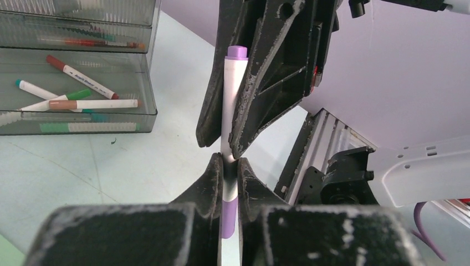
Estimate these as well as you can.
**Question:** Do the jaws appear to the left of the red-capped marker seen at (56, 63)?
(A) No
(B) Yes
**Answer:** (A) No

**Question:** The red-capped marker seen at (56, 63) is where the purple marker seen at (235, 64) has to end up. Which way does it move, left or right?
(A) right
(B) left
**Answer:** (B) left

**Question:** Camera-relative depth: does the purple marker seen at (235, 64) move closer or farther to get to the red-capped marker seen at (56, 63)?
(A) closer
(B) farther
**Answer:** (B) farther

